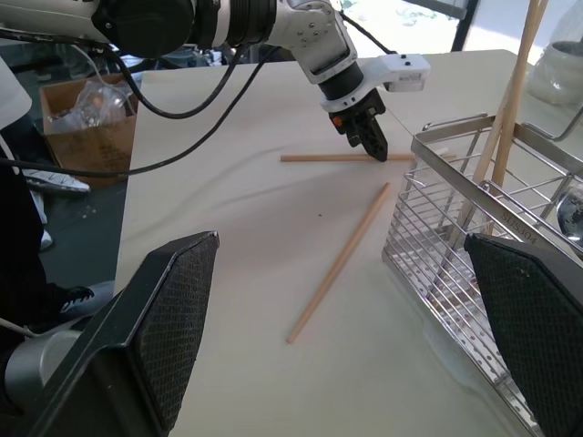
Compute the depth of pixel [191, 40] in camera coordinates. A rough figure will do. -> 296 millimetres
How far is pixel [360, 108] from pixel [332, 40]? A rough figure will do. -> 84 millimetres
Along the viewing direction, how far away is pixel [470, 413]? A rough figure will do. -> 250 millimetres
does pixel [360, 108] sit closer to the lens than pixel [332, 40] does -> Nope
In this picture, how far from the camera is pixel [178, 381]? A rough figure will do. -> 73 millimetres
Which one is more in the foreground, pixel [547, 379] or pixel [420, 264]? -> Pixel [547, 379]
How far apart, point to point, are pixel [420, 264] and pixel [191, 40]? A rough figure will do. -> 279 millimetres
